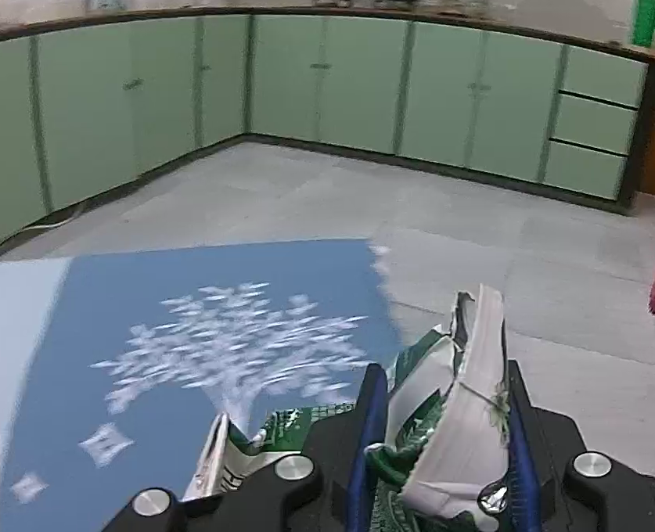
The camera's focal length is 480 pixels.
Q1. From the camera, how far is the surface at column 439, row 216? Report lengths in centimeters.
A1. 183.3 centimeters.

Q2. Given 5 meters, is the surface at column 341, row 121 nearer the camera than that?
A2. Yes.

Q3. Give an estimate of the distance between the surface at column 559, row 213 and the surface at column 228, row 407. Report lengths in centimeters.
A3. 195.1 centimeters.

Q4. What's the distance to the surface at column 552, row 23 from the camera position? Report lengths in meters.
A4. 2.125 meters.

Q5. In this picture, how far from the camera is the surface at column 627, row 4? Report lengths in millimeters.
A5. 1883 millimeters.

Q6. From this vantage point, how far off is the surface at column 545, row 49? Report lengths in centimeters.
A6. 178.0 centimeters.

